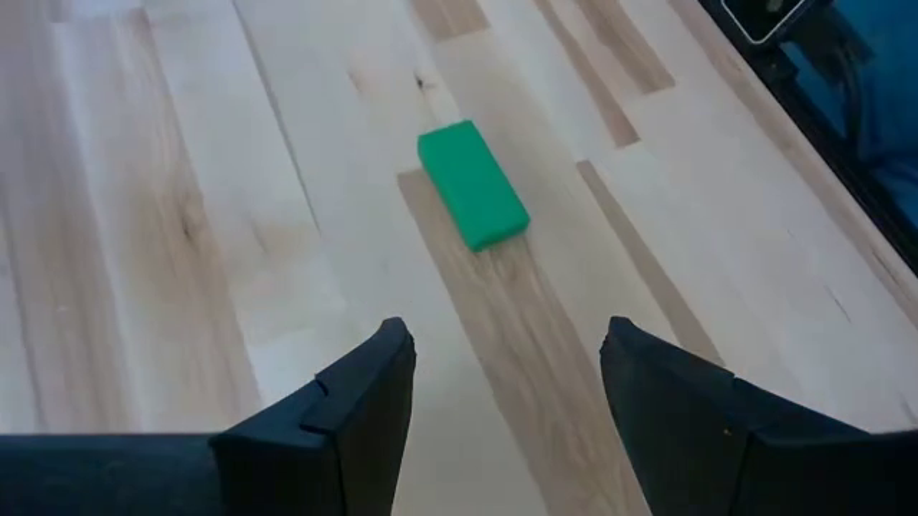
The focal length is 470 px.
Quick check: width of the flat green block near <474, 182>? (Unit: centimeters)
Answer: I'd say 3 centimeters.
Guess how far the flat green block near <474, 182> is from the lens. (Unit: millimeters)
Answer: I'd say 216 millimeters.
